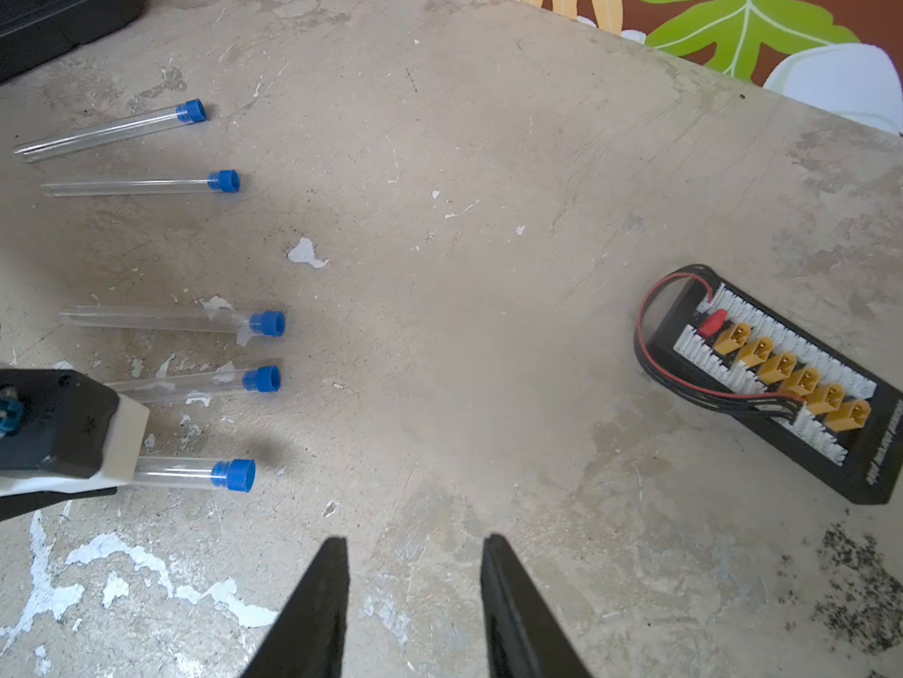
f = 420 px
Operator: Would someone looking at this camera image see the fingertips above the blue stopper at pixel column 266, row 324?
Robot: no
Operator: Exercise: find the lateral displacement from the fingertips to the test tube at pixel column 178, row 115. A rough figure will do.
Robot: left by 20 centimetres
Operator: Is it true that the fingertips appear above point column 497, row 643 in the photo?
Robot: yes
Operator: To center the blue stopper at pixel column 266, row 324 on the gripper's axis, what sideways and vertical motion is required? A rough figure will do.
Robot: left by 10 centimetres and down by 4 centimetres
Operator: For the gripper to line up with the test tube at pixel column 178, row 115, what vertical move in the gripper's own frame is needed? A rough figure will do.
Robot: up by 7 centimetres
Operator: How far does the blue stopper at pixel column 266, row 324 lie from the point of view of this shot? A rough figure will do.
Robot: about 28 centimetres
